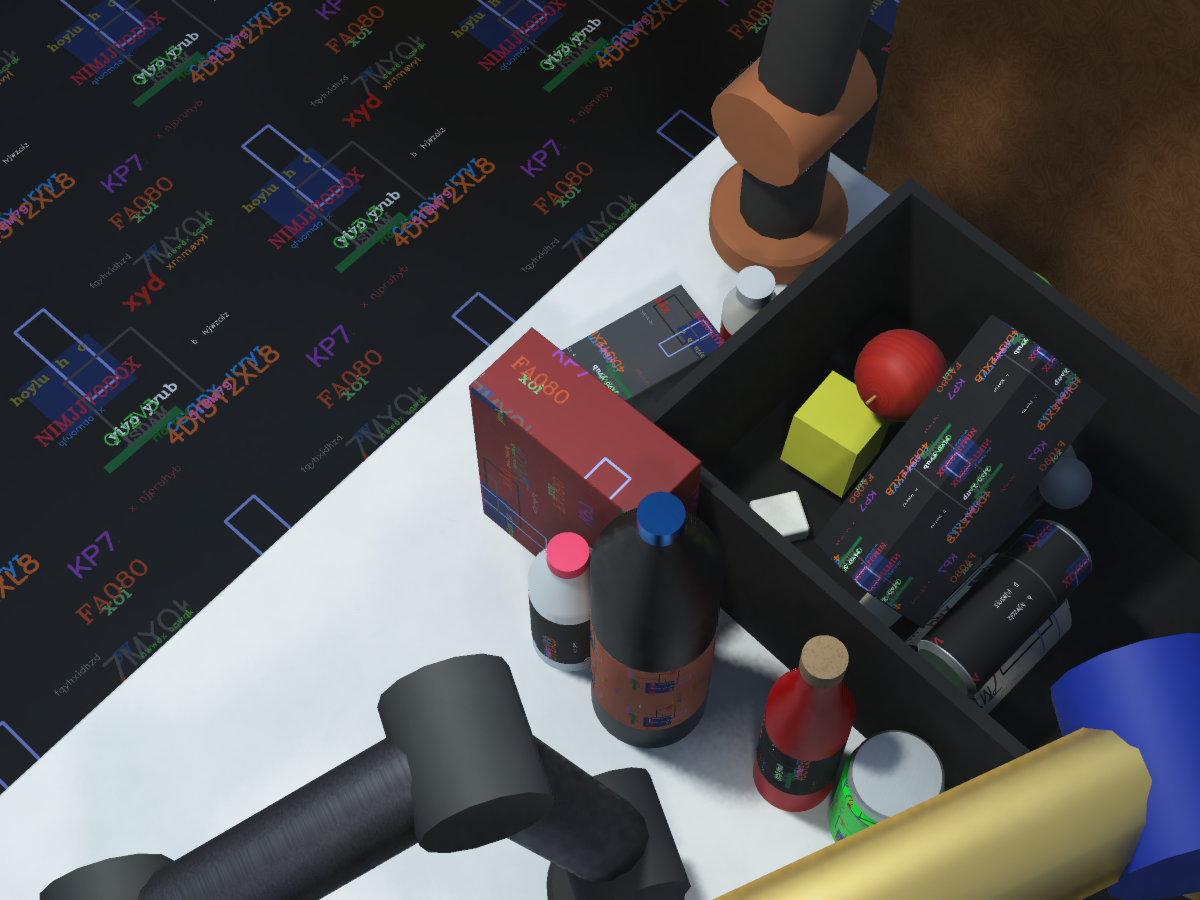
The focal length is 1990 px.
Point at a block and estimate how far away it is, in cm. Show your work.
Location: (834, 435)
Endpoints: (803, 473), (862, 401)
Apparent size = √((862 − 803)² + (473 − 401)²) = 93 px
True size ≈ 7.3 cm
Depth = focal length × true size ÷ apparent size = 1990 × 7.3 ÷ 93 = 156.2 cm
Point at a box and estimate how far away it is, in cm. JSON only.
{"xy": [566, 448], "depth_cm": 136.1}
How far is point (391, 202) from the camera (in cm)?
249.6
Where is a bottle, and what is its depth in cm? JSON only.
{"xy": [561, 602], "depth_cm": 140.5}
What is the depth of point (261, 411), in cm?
235.8
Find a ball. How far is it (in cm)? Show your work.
Location: (1066, 483)
Endpoints: (1052, 504), (1084, 464)
Apparent size = √((1084 − 1052)² + (504 − 464)²) = 51 px
True size ≈ 3.9 cm
Depth = focal length × true size ÷ apparent size = 1990 × 3.9 ÷ 51 = 152.2 cm
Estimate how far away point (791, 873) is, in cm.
85.4
